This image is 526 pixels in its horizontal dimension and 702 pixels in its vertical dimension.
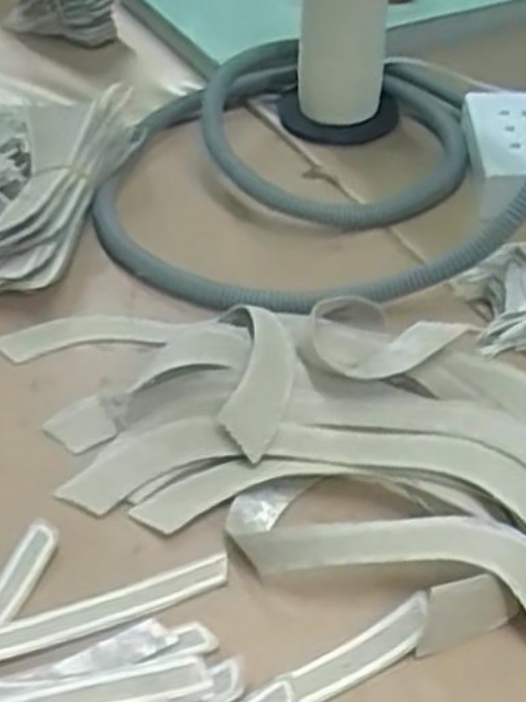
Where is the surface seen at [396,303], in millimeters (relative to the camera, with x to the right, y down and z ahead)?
(82, -29, 560)

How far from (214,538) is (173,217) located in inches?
11.25

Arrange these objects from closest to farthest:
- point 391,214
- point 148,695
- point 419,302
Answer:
point 148,695
point 419,302
point 391,214

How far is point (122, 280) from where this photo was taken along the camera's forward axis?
0.605 metres

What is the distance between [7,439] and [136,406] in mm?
74

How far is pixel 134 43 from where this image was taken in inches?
33.62

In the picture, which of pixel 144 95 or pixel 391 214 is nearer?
pixel 391 214

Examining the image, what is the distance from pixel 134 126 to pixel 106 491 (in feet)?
1.080

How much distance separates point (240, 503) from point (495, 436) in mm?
134

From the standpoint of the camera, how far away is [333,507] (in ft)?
1.501

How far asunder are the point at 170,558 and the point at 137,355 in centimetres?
14.5

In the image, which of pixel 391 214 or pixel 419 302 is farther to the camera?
pixel 391 214

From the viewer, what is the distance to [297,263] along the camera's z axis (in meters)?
0.634

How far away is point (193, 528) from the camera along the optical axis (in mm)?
459

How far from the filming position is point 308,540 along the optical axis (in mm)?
420

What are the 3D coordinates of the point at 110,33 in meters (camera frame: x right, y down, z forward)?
(-0.136, -0.283, 0.830)

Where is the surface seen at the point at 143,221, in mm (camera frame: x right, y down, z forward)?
(-85, -92, 665)

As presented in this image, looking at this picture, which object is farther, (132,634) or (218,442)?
(218,442)

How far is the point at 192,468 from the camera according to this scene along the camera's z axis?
0.483 metres

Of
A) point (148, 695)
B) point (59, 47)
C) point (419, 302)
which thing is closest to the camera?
point (148, 695)

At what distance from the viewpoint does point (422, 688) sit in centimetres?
38.7

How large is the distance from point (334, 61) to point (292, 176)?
0.095 meters

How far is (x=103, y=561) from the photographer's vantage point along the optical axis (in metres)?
0.450
